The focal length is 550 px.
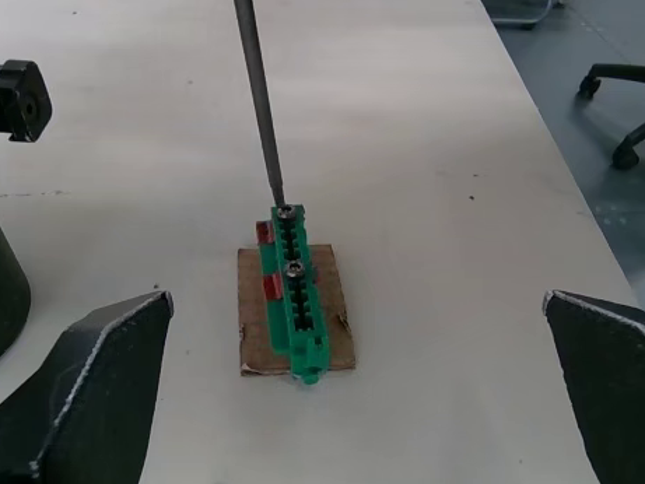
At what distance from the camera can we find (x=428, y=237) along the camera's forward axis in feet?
0.550

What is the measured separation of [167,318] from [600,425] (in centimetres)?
7.4

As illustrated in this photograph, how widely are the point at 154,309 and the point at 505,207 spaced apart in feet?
0.416

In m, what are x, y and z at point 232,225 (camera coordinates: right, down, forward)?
(-0.027, -0.005, 0.165)

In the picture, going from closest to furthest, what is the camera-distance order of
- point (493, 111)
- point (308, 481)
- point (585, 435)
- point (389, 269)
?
point (585, 435) < point (308, 481) < point (389, 269) < point (493, 111)

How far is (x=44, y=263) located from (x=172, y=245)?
3.6 centimetres

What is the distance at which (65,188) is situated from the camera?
170mm

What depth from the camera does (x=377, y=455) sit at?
0.119 m

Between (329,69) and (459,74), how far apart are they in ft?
0.182

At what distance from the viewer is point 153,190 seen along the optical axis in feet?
0.565

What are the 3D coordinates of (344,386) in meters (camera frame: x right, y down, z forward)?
(0.005, 0.035, 0.131)

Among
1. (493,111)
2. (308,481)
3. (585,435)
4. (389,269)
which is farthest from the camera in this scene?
(493,111)

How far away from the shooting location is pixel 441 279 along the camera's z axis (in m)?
0.156

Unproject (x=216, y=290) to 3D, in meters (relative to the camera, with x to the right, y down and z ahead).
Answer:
(-0.029, 0.013, 0.148)

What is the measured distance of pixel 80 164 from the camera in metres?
0.178

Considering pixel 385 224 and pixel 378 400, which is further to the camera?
pixel 385 224

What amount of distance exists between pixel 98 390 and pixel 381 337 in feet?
0.281

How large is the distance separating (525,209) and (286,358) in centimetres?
9.7

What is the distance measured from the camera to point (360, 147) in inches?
7.71

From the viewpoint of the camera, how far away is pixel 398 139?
0.201 metres

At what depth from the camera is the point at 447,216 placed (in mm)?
175

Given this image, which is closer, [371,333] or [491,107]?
[371,333]

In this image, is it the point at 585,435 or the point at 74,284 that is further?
the point at 74,284
